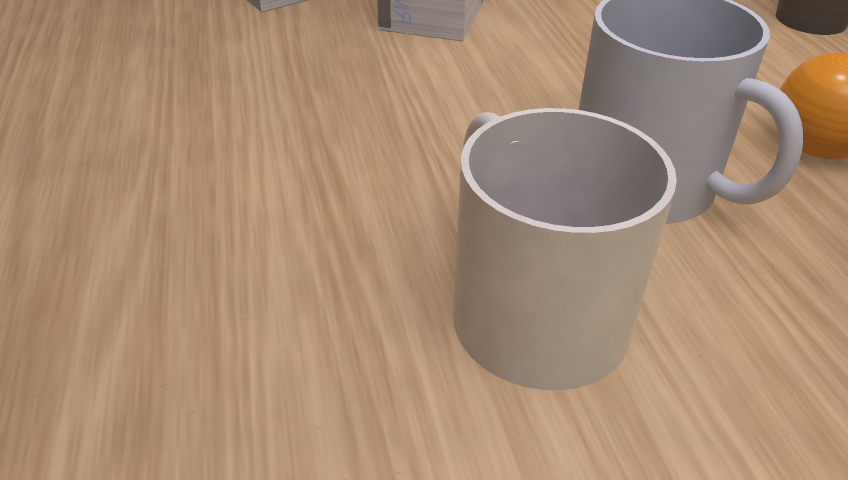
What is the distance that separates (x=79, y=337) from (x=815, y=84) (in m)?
0.397

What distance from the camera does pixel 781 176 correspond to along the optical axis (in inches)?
13.43

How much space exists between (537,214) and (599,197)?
0.031 metres

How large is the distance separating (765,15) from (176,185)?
0.468 m

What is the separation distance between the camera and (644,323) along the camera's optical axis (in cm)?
33.5

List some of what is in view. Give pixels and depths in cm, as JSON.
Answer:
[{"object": "mug", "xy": [547, 274], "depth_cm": 26.4}]

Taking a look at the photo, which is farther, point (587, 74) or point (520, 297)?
point (587, 74)

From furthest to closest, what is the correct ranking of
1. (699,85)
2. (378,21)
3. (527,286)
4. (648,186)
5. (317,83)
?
(378,21) → (317,83) → (699,85) → (648,186) → (527,286)

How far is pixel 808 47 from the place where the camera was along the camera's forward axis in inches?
21.34

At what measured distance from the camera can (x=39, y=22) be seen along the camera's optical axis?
56.3 cm

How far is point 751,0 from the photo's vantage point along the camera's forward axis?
1.984 feet

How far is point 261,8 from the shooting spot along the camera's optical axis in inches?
22.71

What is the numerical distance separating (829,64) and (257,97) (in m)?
0.341

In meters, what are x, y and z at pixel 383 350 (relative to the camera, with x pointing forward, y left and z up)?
(0.321, 0.018, -0.048)

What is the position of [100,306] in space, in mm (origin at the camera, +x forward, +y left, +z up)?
(340, 149, -31)

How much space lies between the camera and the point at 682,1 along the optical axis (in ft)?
1.270

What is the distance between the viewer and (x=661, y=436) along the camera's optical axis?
0.950 ft

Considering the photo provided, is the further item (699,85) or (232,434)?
(699,85)
